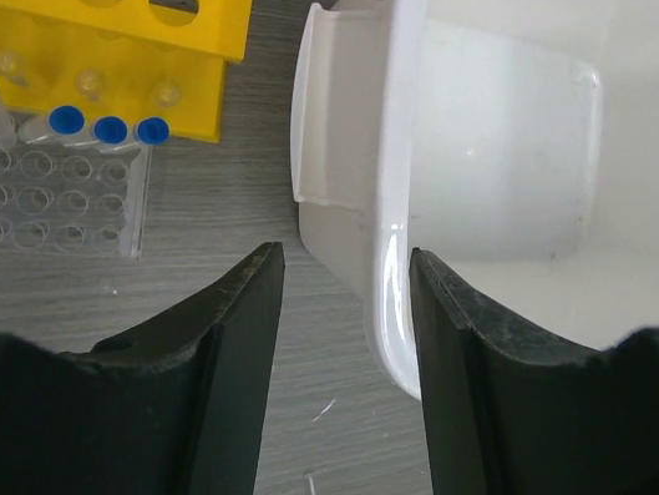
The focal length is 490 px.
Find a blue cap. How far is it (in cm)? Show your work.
Location: (153, 130)
Edges: (136, 130), (168, 130)
Span in pixels = 168 - 136 = 32 px
Physical span ≈ 1.5 cm
Distance = focal length × physical span / span in pixels = 490 × 1.5 / 32 = 23.0 cm
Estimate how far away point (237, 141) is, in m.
0.33
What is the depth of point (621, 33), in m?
0.36
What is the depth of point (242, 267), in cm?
12.1
